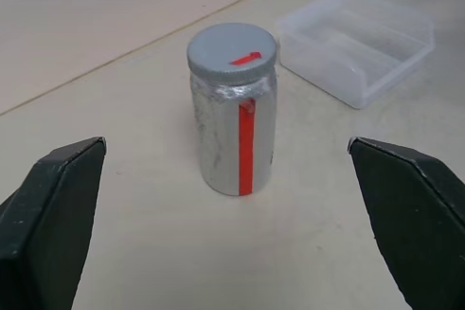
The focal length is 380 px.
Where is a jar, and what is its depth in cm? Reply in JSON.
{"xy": [233, 114], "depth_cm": 19.4}
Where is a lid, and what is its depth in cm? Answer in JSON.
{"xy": [231, 56], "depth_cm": 18.7}
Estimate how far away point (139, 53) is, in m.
0.357
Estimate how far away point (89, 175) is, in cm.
8.8
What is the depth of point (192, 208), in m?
0.228
